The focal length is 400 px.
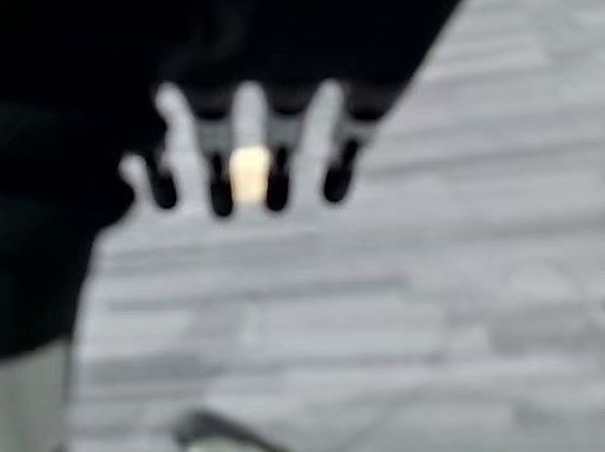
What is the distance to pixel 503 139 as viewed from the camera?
658 mm

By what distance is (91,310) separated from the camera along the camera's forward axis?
23.64 inches

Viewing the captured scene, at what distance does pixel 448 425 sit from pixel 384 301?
0.170m

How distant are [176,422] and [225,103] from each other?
0.530m

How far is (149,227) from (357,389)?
0.421 m

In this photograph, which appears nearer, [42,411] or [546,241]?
[42,411]

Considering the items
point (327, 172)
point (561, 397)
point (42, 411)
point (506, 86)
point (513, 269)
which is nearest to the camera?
point (42, 411)

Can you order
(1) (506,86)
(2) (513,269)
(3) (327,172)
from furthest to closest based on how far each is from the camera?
(1) (506,86) > (2) (513,269) > (3) (327,172)

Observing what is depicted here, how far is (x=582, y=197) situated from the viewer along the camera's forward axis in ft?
1.982

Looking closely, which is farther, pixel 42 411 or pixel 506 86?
pixel 506 86

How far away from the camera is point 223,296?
587mm

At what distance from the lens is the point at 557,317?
21.19 inches

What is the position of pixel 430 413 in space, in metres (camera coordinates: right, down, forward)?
(0.160, 0.236, 0.499)

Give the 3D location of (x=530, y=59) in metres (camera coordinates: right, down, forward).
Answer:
(0.359, -0.262, 0.716)

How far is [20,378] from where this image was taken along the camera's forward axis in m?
0.074

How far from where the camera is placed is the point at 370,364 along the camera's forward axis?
529 millimetres

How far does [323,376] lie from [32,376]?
49.0 cm

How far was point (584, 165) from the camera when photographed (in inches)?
24.63

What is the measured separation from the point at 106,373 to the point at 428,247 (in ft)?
1.672

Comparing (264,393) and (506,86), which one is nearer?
(264,393)

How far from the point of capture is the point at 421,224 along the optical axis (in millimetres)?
611

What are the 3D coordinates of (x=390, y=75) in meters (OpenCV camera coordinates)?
(0.019, -0.032, 0.094)

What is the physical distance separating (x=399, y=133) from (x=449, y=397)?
0.406 metres
